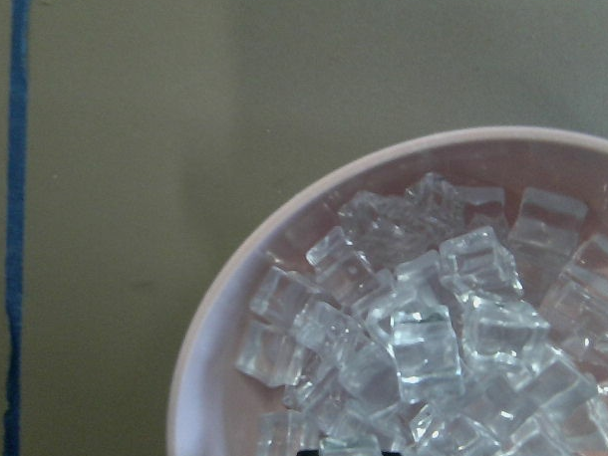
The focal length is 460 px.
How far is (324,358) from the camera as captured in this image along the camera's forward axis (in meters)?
0.19

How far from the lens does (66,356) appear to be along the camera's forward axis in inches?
9.97

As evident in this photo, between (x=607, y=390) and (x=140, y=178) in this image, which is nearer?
(x=607, y=390)

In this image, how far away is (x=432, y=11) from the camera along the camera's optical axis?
21.6 centimetres

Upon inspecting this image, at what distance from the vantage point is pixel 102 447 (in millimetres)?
260

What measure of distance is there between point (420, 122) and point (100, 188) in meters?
0.17

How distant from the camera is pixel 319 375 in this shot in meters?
0.19

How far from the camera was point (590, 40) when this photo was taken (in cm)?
21.3

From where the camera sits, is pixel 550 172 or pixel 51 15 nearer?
pixel 550 172

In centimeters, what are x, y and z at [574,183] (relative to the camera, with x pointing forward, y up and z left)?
(15.8, 1.5, -9.3)

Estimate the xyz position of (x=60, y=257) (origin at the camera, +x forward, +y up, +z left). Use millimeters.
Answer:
(246, -16, 129)

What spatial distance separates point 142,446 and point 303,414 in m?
0.12

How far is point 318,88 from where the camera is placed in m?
0.22

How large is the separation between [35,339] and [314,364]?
0.16 metres

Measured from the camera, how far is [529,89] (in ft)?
0.72

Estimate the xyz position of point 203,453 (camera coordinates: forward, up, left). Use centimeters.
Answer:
(16.5, -8.1, 3.6)

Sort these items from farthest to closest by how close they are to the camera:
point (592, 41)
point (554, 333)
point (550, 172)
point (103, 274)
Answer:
point (103, 274) > point (592, 41) > point (554, 333) > point (550, 172)

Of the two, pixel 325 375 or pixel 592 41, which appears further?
pixel 592 41

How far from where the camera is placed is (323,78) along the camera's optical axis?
0.22 meters

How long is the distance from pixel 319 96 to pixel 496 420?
6.36 inches

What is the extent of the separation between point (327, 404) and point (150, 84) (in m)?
0.17

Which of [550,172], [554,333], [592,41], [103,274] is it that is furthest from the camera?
[103,274]

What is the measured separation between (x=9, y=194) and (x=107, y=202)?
0.05 metres
